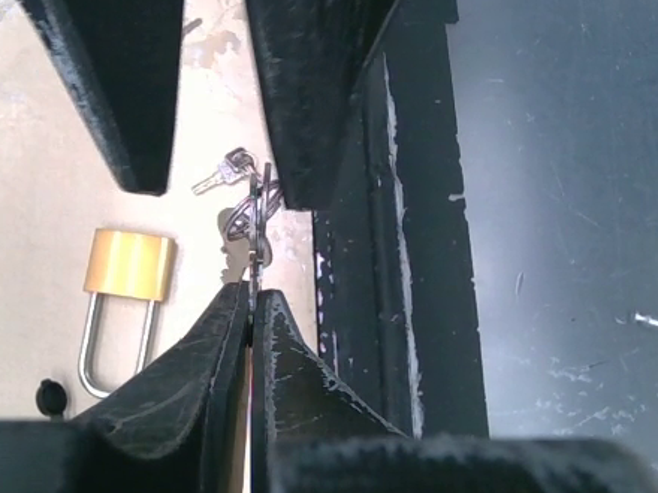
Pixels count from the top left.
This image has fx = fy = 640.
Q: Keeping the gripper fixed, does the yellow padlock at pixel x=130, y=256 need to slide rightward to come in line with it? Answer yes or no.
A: Yes.
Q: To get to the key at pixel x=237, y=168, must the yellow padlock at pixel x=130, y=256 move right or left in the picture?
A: Right.
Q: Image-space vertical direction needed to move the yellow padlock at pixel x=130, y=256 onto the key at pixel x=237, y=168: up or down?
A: Up.
